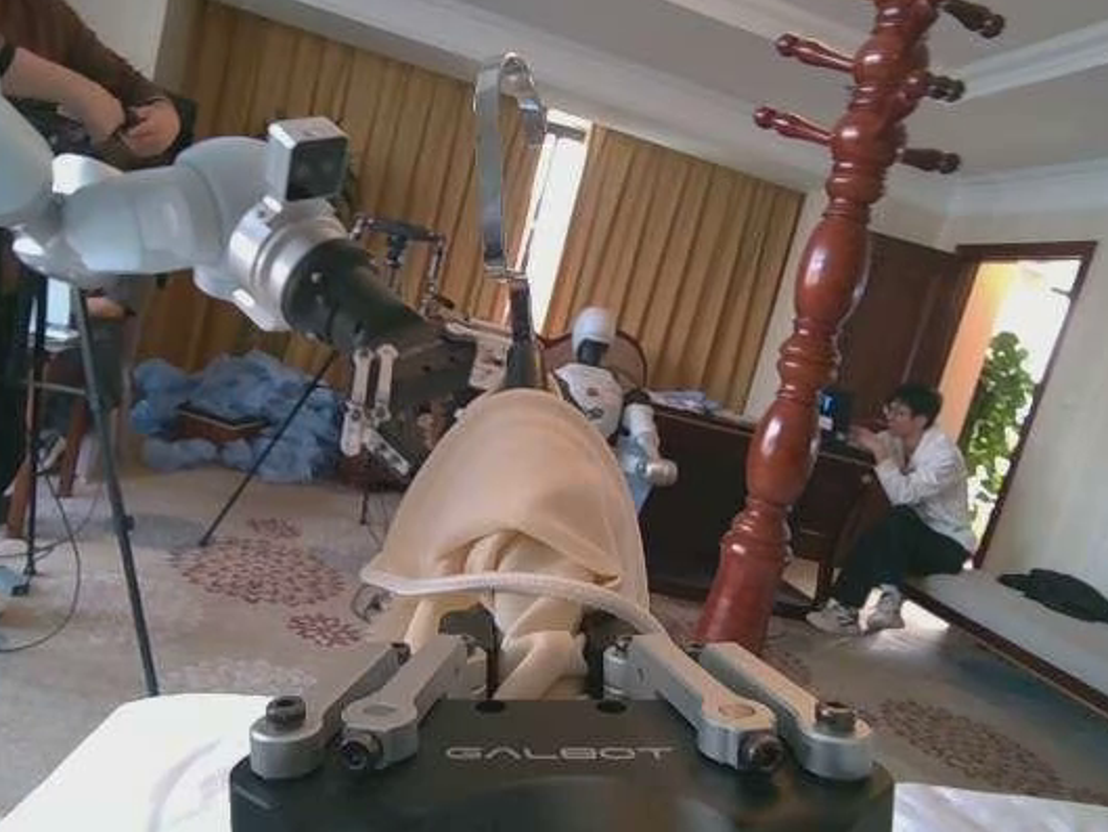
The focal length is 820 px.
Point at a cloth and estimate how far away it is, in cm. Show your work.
Position in the image: (926, 480)
Edge pixels: (888, 497), (967, 487)
Size in the image = sqrt((967 - 888)^2 + (497 - 487)^2) = 80 px
Actual size: about 37.2 cm
Depth = focal length * actual size / size in the image = 820 * 37.2 / 80 = 381.3 cm
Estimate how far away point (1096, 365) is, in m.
3.954
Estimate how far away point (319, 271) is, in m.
0.489
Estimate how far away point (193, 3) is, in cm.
432.2
